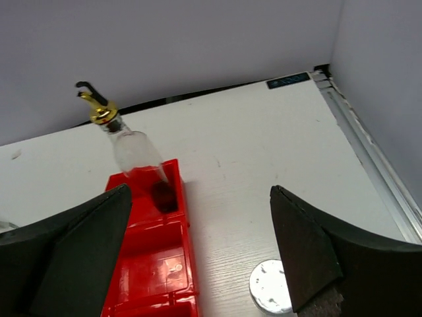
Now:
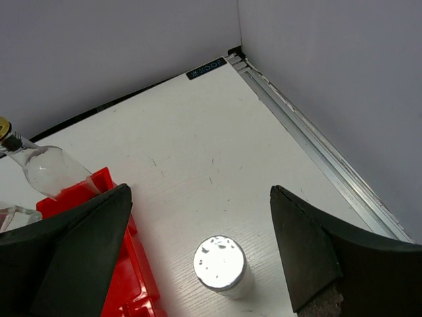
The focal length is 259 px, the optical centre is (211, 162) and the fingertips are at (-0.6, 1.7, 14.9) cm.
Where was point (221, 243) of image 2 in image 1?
[280, 268]
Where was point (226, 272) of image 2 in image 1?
[281, 298]
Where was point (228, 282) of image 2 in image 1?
[281, 308]
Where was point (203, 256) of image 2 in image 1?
[260, 275]
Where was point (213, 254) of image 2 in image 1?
[271, 277]
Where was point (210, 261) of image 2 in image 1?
[267, 282]
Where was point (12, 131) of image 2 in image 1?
[116, 116]
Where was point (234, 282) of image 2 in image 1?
[287, 311]
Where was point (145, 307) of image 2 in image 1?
[189, 301]
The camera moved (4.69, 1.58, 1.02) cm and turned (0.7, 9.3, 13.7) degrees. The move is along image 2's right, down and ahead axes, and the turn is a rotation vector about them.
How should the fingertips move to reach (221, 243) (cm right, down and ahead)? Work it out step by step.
In image 1: (280, 268)
Lens distortion: small
With the camera's turn undone = (280, 268) rotated by (-0.7, -9.3, -13.7) degrees = (260, 254)
Shift in x = 260 - 221 = 39 px
Pixels from centre = 260 - 211 = 49 px
Depth = (focal length * move right - pixels from centre * move ahead) / shift = (259 * 4.69 - 49 * 1.02) / 39 = (1214.71 - 49.98) / 39 = 1164.73 / 39 = 29.9 cm
Right of the camera = (x - centre x) * depth / focal length = (221 - 211) * 29.9 / 259 = 1.2 cm
Down from the camera = (y - centre y) * depth / focal length = (243 - 162) * 29.9 / 259 = 9.4 cm
Offset = (right, down, depth) - fingertips = (1.2, 9.4, 29.9) - (-0.6, 1.7, 14.9) = (1.8, 7.7, 15.0) cm
Between the fingers? no
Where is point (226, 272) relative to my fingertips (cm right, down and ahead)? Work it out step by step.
In image 1: (281, 298)
Lens distortion: small
With the camera's turn undone = (281, 298) rotated by (-0.7, -9.3, -13.7) degrees = (267, 282)
Shift in x = 267 - 226 = 41 px
Pixels from centre = 267 - 211 = 56 px
Depth = (focal length * move right - pixels from centre * move ahead) / shift = (259 * 4.69 - 56 * 1.02) / 41 = (1214.71 - 57.12) / 41 = 1157.59 / 41 = 28.2 cm
Right of the camera = (x - centre x) * depth / focal length = (226 - 211) * 28.2 / 259 = 1.6 cm
Down from the camera = (y - centre y) * depth / focal length = (272 - 162) * 28.2 / 259 = 12.0 cm
Offset = (right, down, depth) - fingertips = (1.6, 12.0, 28.2) - (-0.6, 1.7, 14.9) = (2.2, 10.3, 13.3) cm
Between the fingers? no
